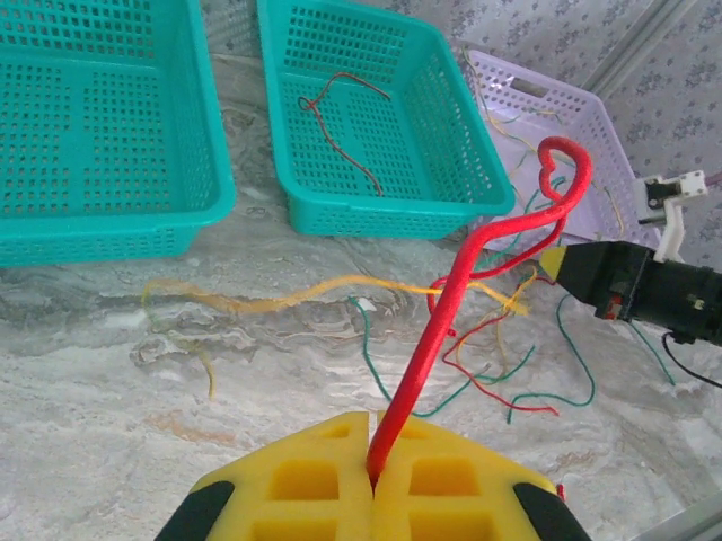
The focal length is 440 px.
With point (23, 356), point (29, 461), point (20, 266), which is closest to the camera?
point (29, 461)

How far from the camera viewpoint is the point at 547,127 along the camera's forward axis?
0.775 m

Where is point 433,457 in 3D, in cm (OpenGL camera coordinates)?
(1.1, -3.0, -7.1)

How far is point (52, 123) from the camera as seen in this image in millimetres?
461

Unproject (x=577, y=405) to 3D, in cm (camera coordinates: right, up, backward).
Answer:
(23.8, -15.1, -49.7)

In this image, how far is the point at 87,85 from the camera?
502mm

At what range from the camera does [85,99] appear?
492 mm

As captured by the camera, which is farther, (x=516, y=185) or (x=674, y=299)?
(x=516, y=185)

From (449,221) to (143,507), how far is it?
0.385 m

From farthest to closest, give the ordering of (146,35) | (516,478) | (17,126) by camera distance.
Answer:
(146,35)
(17,126)
(516,478)

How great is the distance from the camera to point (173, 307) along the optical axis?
16.02 inches

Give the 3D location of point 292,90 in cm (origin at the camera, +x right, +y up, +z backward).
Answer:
(-10.3, 25.2, -61.6)

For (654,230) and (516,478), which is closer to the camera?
(516,478)

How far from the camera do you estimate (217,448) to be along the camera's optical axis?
0.359m

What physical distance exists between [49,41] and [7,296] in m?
0.316

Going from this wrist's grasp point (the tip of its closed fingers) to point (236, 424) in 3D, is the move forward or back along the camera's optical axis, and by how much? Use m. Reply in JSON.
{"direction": "forward", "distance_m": 0.280}

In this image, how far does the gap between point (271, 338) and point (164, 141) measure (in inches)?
10.33

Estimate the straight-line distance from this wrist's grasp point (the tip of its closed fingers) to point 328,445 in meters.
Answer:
0.020

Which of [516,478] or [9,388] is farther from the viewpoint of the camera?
[9,388]

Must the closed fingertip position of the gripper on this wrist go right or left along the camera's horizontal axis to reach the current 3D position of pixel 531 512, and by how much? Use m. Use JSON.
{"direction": "right", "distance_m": 0.020}

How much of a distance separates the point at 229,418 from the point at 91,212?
0.241 meters

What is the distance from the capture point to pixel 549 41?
2.538 feet

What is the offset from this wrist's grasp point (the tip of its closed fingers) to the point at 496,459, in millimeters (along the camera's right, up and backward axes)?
(19, 5, 23)

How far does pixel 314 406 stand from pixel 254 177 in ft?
0.894

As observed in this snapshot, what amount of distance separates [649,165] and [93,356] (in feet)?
3.077

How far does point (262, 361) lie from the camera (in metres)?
0.408

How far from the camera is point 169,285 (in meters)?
0.417
